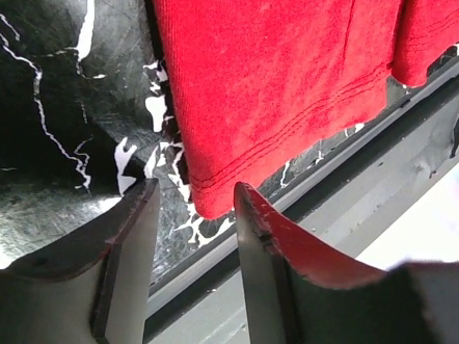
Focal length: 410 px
> Quick check: fingertips to the red cloth at (282, 0), along the approach axis, how far?
[A] 29 mm
[B] 44 mm
B
> how much do we shift the wrist sideways to center the fingers on the red cloth at (282, 0)
[A] 30 mm right
[B] 30 mm left
A
